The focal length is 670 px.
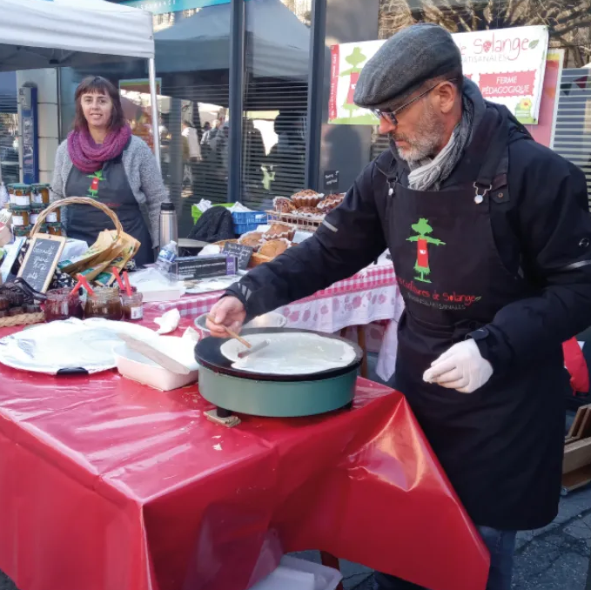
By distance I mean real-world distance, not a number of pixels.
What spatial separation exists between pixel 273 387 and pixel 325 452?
241 millimetres

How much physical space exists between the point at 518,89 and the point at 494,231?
10.9 feet

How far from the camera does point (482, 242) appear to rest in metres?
1.64

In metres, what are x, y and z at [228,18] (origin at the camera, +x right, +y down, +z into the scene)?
(-0.65, -2.69, 6.51)

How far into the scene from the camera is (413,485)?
5.51 ft

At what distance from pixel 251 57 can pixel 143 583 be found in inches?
233

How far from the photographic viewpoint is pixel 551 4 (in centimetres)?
442

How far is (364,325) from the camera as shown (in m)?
4.06

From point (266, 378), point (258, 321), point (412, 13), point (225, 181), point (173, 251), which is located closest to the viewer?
point (266, 378)

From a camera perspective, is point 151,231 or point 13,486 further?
point 151,231

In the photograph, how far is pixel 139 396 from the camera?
1789mm

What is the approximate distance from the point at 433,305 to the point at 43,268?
5.66ft

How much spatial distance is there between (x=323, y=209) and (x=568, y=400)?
2.12m

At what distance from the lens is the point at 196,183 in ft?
23.6

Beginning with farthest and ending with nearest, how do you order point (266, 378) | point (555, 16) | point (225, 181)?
point (225, 181) → point (555, 16) → point (266, 378)

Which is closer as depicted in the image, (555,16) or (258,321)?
(258,321)

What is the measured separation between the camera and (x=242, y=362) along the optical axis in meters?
1.66

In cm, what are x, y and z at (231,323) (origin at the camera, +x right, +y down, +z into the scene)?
(-18, 8, 190)

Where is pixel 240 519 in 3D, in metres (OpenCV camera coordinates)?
(-0.12, 0.50, 1.48)

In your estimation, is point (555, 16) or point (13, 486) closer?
point (13, 486)

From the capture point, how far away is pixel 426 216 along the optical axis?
1.72 metres

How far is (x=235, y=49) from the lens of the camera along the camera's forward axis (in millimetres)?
6441

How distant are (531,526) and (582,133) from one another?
3337 mm
